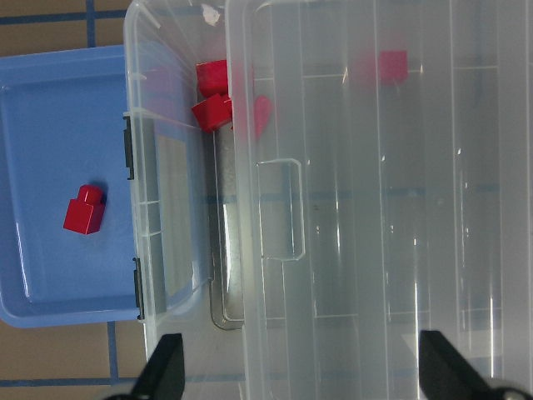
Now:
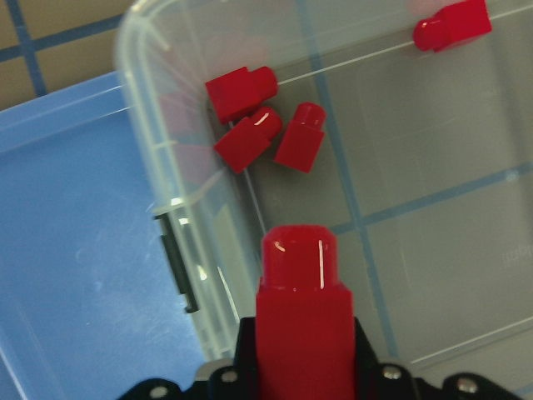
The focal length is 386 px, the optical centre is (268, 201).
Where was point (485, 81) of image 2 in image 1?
[406, 115]
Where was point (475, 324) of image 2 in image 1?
[359, 300]
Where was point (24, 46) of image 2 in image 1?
[88, 13]
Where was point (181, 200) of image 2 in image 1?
[138, 109]
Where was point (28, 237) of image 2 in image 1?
[53, 141]
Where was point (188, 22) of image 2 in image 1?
[177, 15]
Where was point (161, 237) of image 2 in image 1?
[124, 131]
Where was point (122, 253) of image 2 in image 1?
[112, 170]
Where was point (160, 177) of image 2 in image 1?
[130, 94]
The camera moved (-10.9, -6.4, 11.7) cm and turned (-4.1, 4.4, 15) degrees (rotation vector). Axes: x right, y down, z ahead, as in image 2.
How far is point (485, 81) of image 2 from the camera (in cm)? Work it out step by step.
In image 1: (406, 115)
Lens distortion: small
With the camera's turn undone = (406, 115) rotated by (4.1, -4.4, -15) degrees = (346, 59)
Shift in x = 346 - 485 = -139 px
Pixels from centre = 346 - 268 = 78 px
Depth = (focal length * move right - pixels from centre * move ahead) / shift = (386 * (-10.9) - 78 * 11.7) / (-139) = (-4207.4 - 912.6) / (-139) = -5120 / (-139) = 36.8 cm
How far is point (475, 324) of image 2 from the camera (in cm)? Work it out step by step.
In image 1: (359, 300)
Lens distortion: small
With the camera's turn undone = (359, 300) rotated by (4.1, -4.4, -15) degrees = (346, 248)
Shift in x = 346 - 475 = -129 px
Pixels from centre = 346 - 268 = 78 px
Depth = (focal length * move right - pixels from centre * move ahead) / shift = (386 * (-10.9) - 78 * 11.7) / (-129) = (-4207.4 - 912.6) / (-129) = -5120 / (-129) = 39.7 cm
